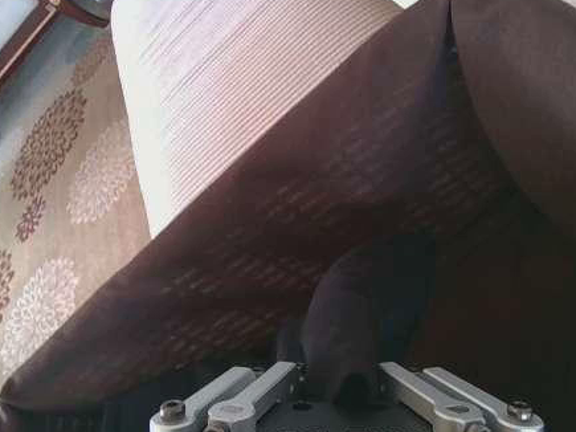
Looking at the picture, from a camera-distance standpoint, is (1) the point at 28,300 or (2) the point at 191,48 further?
(1) the point at 28,300

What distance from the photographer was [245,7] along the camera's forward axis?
33.16 inches

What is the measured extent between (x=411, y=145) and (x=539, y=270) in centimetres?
13.5

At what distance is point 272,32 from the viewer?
76.7 cm

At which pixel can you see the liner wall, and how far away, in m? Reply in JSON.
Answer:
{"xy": [282, 223], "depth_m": 0.324}

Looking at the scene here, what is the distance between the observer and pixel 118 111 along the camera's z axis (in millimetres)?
2064

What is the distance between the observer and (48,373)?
1.185 ft

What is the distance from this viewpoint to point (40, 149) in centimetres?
243.1

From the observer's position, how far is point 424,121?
0.974ft

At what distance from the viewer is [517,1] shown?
0.765ft

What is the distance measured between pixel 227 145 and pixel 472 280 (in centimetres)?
43.2

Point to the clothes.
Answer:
(362, 296)

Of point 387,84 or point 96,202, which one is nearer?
point 387,84

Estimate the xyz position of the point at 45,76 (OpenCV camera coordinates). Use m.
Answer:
(-1.284, -0.740, 2.814)

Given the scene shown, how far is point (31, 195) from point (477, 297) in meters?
2.285

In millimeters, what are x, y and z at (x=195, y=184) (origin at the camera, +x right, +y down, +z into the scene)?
(-129, -43, 733)

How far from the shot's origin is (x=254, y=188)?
0.306m

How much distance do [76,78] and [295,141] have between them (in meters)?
2.509
